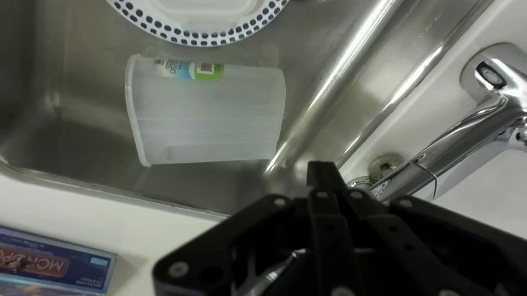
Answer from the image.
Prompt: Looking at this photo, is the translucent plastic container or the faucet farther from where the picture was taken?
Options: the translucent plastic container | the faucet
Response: the translucent plastic container

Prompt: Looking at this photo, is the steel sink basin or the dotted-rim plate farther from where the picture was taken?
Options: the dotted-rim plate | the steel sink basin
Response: the steel sink basin

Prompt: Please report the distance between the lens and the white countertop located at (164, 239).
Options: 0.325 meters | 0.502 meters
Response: 0.502 meters

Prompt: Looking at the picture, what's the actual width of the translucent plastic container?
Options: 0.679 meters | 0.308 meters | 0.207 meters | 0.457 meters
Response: 0.207 meters

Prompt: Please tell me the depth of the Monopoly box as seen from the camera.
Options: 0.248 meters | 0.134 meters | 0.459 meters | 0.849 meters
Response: 0.459 meters

